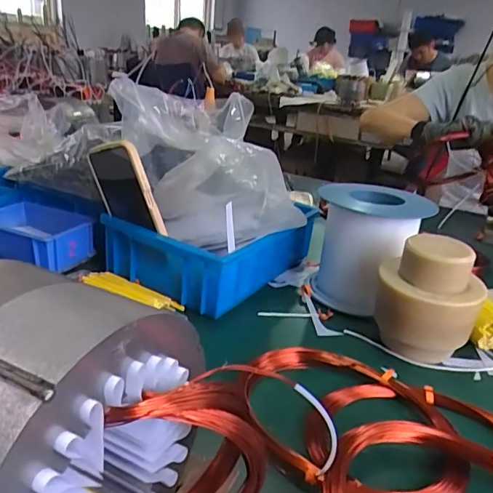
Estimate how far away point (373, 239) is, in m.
0.59
